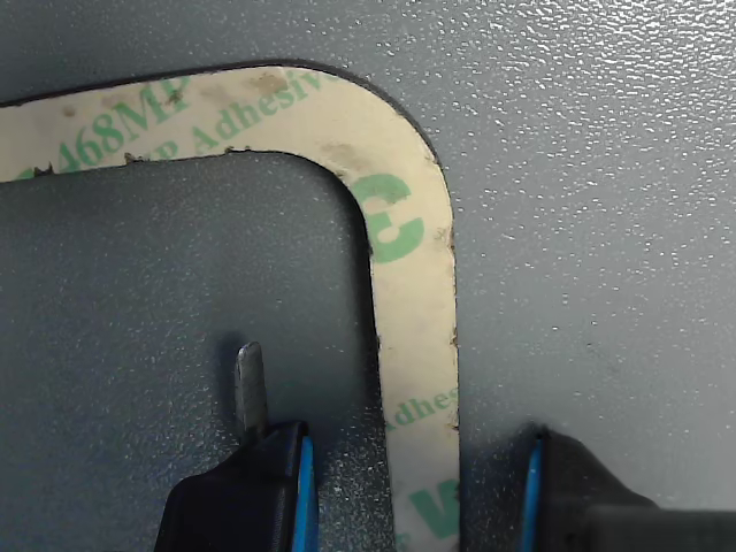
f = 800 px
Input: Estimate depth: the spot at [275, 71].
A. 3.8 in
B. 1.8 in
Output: A
